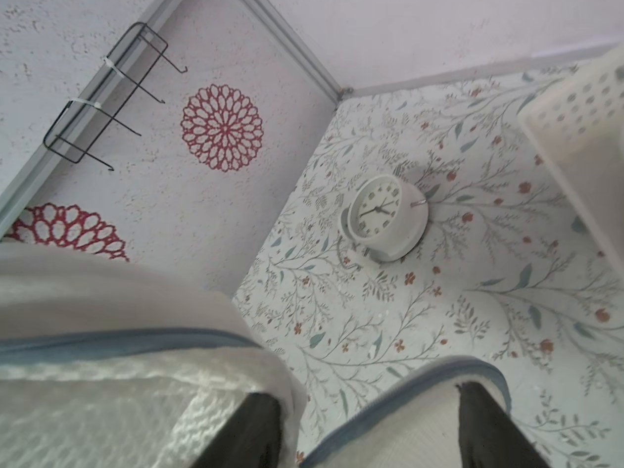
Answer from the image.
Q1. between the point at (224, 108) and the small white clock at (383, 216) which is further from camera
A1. the point at (224, 108)

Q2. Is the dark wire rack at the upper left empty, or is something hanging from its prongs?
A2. The wire rack's prongs look empty.

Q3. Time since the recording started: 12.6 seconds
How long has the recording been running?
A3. 12.6 seconds

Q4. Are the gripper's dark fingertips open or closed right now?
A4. They look open.

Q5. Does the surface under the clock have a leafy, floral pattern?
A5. Yes, it is covered in printed branches, leaves and small flowers.

